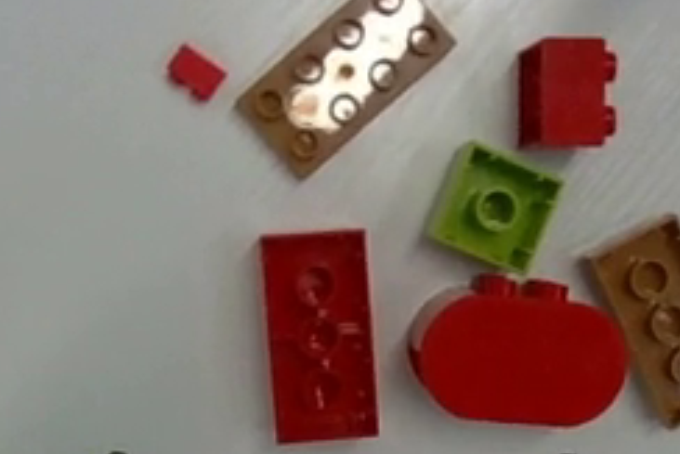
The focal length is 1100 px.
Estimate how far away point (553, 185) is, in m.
0.332
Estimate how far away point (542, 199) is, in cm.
33.7
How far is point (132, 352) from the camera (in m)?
0.346
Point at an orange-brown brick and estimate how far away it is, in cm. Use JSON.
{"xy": [346, 71], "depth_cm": 33.4}
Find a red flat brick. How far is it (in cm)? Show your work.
Pixel: (321, 335)
Endpoints: (310, 232), (325, 440)
Apparent size = √((325 − 310)² + (440 − 232)²) = 209 px
Actual size ≈ 6.4 cm
Distance = focal length × actual size ÷ apparent size = 1100 × 6.4 ÷ 209 = 33.7 cm
